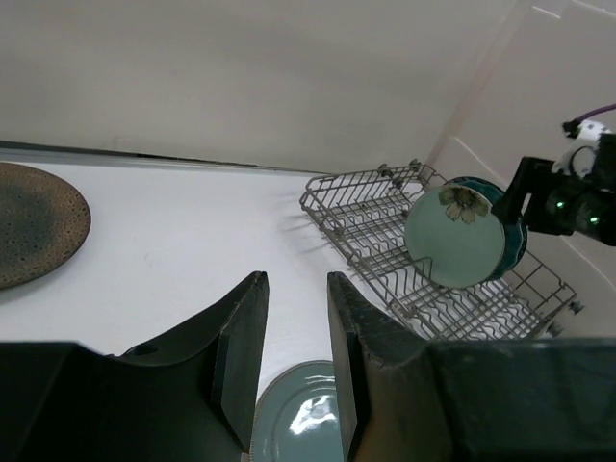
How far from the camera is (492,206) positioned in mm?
652

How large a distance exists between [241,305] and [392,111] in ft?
2.943

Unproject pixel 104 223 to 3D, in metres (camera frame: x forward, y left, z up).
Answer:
(0.570, 0.315, 0.020)

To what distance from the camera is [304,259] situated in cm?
67.8

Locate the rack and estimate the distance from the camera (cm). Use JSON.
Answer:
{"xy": [371, 218], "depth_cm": 84.7}

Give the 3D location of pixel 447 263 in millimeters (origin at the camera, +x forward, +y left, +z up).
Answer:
(732, -265, -52)

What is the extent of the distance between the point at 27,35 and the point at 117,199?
0.256 m

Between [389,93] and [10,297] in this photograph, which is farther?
[389,93]

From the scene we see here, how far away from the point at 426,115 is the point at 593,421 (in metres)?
1.036

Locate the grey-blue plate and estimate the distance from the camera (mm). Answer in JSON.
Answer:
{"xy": [303, 423], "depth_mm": 465}

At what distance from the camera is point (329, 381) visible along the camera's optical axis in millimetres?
512

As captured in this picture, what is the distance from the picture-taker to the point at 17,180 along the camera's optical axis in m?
0.547

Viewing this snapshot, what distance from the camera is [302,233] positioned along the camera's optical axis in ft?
2.385

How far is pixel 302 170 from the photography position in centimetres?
91.3

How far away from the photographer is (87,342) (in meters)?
0.440

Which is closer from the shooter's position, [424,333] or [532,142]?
[424,333]

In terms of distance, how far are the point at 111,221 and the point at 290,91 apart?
42.3cm

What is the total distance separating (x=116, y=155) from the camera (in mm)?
693

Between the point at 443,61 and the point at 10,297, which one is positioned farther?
the point at 443,61
